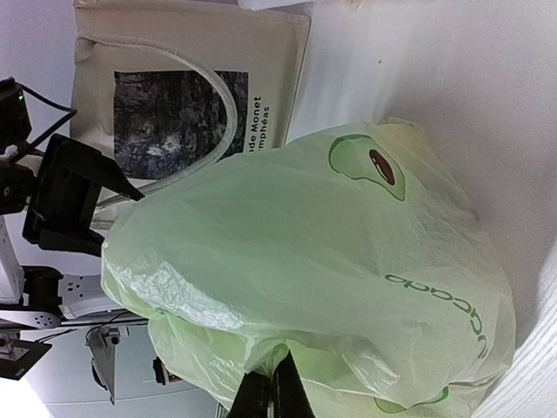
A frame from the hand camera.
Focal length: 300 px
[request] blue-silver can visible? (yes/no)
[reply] no
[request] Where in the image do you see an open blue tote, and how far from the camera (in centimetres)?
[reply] not in frame
[request] I want to know how far the surface at <74, 232> is from the camera.
[reply] 22 centimetres
[request] Locate the canvas tote with one point.
[reply] <191, 86>
